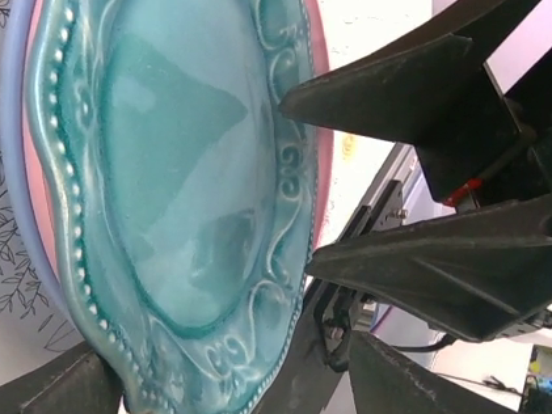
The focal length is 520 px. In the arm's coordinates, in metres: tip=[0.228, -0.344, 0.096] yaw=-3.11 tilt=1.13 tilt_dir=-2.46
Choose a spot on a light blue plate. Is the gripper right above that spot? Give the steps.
Light blue plate: at (167, 59)
Going straight down, the gripper lands at: (160, 320)
Offset right in the image: about 0.024 m
Offset up in the image: about 0.080 m
Image right, in the arm's axes = (cos(yaw), sin(yaw)) = (cos(-3.11), sin(-3.11)) = (-1.000, -0.032)
Image up, in the arm's axes = (-sin(yaw), cos(yaw)) = (0.032, -1.000)
Move = offset right * image right + offset up * image up = 0.024 * (-1.000, -0.032) + 0.080 * (0.032, -1.000) = (-0.021, -0.081) m
Target = tip + move = (0.228, -0.344) + (-0.021, -0.081) = (0.207, -0.425) m
Length of the move = sqrt((-0.021)^2 + (-0.081)^2) = 0.084 m
Lined up (within 0.02 m)? 0.084 >= 0.02, so no
